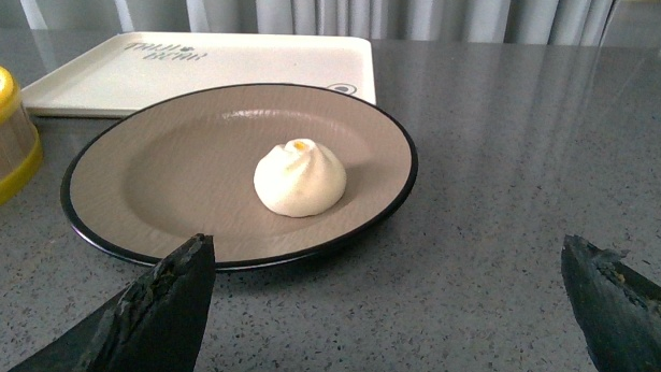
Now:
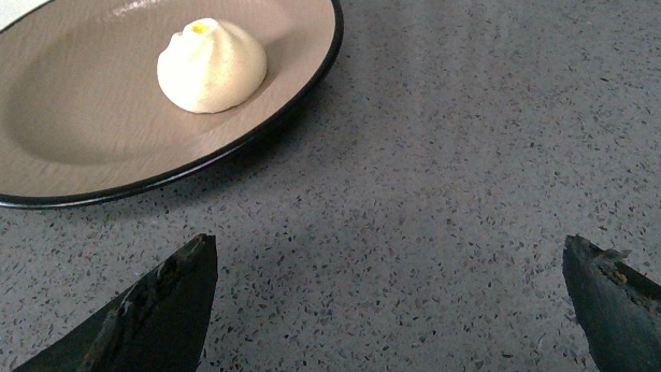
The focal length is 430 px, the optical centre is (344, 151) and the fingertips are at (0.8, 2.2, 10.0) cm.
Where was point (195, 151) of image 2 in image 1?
[274, 247]
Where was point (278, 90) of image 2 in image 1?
[356, 210]
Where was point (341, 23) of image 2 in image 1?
[416, 163]
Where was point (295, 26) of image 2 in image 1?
[374, 158]
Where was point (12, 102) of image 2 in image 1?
[129, 171]
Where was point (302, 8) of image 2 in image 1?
[382, 144]
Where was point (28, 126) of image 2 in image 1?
[137, 193]
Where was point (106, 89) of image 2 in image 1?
[203, 177]
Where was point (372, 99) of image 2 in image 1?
[428, 235]
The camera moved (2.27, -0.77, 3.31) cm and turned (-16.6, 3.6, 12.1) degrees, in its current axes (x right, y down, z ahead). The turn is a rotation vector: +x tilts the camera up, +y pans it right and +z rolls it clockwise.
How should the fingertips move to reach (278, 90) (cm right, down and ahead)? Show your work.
In image 1: (356, 210)
Lens distortion: small
Corrected for the turn = (356, 210) rotated by (16.6, -3.6, -12.1) degrees = (328, 84)
Shift in x = 328 - 278 = 50 px
Pixels from centre = 328 - 344 = -16 px
Depth = (focal length * move right - pixels from centre * move ahead) / shift = (430 * 2.27 - (-16) * 3.31) / 50 = (976.1 - (-52.96)) / 50 = 1029.06 / 50 = 20.6 cm
Right of the camera = (x - centre x) * depth / focal length = (278 - 344) * 20.6 / 430 = -3.2 cm
Down from the camera = (y - centre y) * depth / focal length = (90 - 151) * 20.6 / 430 = -2.9 cm
Offset = (right, down, depth) - fingertips = (-3.2, -2.9, 20.6) - (0.8, 2.2, 10.0) = (-4.0, -5.1, 10.6) cm
Between the fingers? no
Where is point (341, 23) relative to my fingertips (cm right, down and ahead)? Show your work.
In image 1: (416, 163)
Lens distortion: small
Corrected for the turn = (416, 163) rotated by (16.6, -3.6, -12.1) degrees = (378, 24)
Shift in x = 378 - 341 = 37 px
Pixels from centre = 378 - 344 = 34 px
Depth = (focal length * move right - pixels from centre * move ahead) / shift = (430 * 2.27 - 34 * 3.31) / 37 = (976.1 - 112.54) / 37 = 863.56 / 37 = 23.3 cm
Right of the camera = (x - centre x) * depth / focal length = (341 - 344) * 23.3 / 430 = -0.2 cm
Down from the camera = (y - centre y) * depth / focal length = (23 - 151) * 23.3 / 430 = -6.9 cm
Offset = (right, down, depth) - fingertips = (-0.2, -6.9, 23.3) - (0.8, 2.2, 10.0) = (-1.0, -9.1, 13.3) cm
Between the fingers? no
